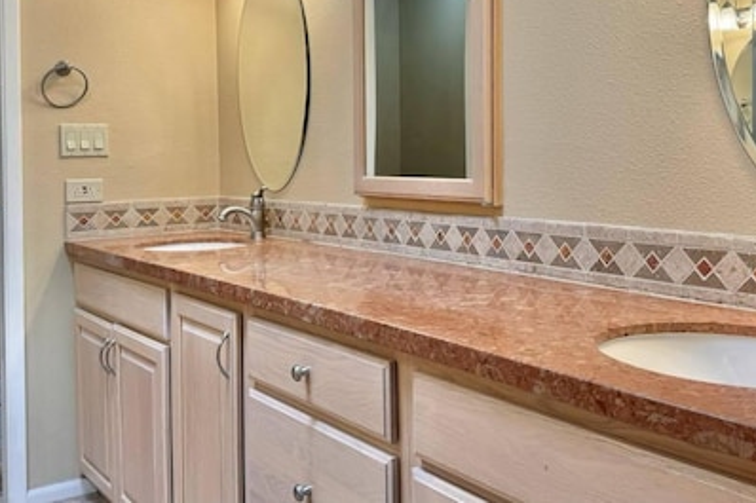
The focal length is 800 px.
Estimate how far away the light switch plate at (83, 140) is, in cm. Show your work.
Edges: (59, 139), (108, 139)
Real size ≈ 17.3 cm
Size in the image = 108 - 59 = 49 px
Distance = focal length · real size / size in the image = 800 · 17.3 / 49 = 282.4 cm
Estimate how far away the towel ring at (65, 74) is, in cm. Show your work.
Edges: (38, 84), (90, 84)
Real size ≈ 17.6 cm
Size in the image = 90 - 38 = 52 px
Distance = focal length · real size / size in the image = 800 · 17.6 / 52 = 270.8 cm
